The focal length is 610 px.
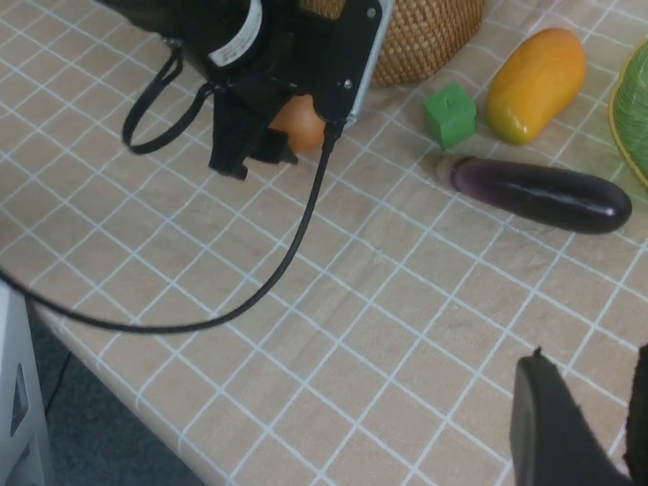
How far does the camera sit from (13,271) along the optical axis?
537 millimetres

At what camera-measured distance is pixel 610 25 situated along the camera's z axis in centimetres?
59.7

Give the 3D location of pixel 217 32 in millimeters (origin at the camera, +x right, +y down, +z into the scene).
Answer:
(-58, -116, 343)

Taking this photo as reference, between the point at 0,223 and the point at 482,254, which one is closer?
the point at 482,254

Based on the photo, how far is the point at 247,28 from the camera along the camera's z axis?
1.168ft

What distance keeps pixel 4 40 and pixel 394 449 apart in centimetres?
62.8

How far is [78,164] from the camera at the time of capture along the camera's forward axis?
0.595 metres

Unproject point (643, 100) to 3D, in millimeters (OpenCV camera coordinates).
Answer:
(278, -124, 525)

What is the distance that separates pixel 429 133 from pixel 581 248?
17.0cm

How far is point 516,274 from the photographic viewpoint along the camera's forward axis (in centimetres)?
46.7

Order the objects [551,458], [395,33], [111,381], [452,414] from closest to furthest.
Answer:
[551,458]
[452,414]
[111,381]
[395,33]

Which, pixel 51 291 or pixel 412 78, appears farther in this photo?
pixel 412 78

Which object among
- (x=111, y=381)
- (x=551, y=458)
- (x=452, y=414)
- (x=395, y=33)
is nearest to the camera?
(x=551, y=458)

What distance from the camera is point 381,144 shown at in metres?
0.556

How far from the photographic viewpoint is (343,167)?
54.9cm

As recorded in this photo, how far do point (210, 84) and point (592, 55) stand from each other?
0.384 metres

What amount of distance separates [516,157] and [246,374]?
291mm

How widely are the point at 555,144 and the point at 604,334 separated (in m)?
0.181

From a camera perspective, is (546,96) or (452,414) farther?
(546,96)

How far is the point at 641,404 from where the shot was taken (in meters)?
0.108

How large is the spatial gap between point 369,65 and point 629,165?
0.758ft

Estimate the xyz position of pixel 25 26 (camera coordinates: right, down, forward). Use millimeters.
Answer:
(-339, -247, 725)

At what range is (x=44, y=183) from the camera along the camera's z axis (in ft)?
1.928
